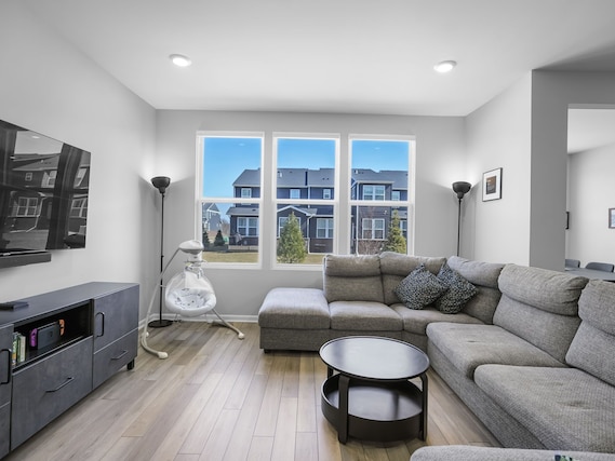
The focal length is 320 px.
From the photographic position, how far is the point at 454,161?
168 inches

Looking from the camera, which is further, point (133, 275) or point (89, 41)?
point (133, 275)

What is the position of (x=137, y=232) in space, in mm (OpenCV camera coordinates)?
(-1978, 27, 3776)

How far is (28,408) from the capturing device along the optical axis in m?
1.73

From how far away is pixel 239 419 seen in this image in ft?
6.73

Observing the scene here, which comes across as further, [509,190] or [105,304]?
[509,190]

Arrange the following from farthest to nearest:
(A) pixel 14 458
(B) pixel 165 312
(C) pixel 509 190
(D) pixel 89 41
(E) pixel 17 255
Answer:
(B) pixel 165 312, (C) pixel 509 190, (D) pixel 89 41, (E) pixel 17 255, (A) pixel 14 458

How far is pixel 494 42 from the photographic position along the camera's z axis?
2566 mm

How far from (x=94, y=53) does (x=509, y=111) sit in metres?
4.00

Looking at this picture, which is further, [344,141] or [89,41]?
[344,141]

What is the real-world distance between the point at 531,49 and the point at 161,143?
4085 millimetres

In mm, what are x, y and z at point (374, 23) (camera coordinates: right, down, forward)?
(492, -1520, 2352)

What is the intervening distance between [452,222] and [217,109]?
134 inches

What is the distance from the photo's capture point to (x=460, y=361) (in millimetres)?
2112

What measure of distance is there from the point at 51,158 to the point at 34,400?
1.57 metres

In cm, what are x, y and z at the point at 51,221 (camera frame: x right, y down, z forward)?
(-185, -6, 235)

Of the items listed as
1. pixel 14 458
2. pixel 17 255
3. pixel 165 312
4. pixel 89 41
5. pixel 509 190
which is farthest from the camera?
pixel 165 312

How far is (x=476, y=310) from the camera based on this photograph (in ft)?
9.75

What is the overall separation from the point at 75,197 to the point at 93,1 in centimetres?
139

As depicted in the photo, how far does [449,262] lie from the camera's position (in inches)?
143

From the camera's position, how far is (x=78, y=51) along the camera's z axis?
9.02 ft

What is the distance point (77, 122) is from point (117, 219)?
39.8 inches

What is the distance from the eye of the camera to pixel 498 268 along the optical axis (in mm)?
2883
